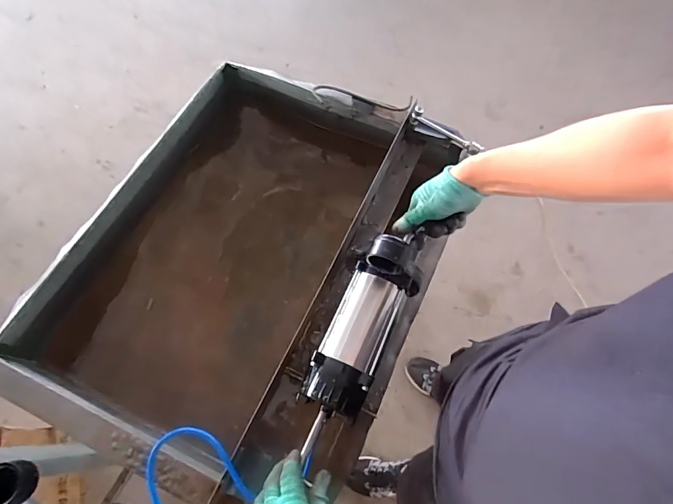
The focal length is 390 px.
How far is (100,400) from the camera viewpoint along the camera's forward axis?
665 millimetres

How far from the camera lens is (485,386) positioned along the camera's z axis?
42.1cm

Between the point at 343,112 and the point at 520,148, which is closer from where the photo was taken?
the point at 520,148

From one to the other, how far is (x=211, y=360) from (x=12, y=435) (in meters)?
0.734

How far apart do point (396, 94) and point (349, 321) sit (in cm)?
155.8

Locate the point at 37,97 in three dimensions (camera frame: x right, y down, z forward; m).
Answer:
(-1.409, -0.728, 1.948)

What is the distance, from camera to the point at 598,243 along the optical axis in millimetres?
1487

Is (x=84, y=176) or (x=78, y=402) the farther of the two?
(x=84, y=176)

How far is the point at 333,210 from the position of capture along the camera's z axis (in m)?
0.826

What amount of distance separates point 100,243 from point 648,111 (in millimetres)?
818

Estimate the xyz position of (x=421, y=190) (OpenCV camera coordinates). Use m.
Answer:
(0.129, -0.092, 0.588)

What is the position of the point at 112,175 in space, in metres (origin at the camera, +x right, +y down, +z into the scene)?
(-0.996, -0.342, 1.812)

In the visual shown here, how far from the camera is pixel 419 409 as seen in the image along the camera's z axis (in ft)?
4.319

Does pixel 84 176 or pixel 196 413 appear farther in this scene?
pixel 84 176

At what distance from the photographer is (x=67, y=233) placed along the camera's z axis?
65.58 inches

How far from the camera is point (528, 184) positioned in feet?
1.612

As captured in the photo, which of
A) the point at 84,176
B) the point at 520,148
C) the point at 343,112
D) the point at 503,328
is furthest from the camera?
the point at 84,176

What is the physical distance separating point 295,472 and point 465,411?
20.6 centimetres

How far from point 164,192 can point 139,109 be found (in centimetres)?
137.1

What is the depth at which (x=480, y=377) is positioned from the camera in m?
0.450

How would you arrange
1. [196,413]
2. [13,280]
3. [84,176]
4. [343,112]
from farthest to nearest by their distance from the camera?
1. [84,176]
2. [13,280]
3. [343,112]
4. [196,413]

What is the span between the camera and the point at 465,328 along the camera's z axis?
1424mm

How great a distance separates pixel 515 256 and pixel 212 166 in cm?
119.6
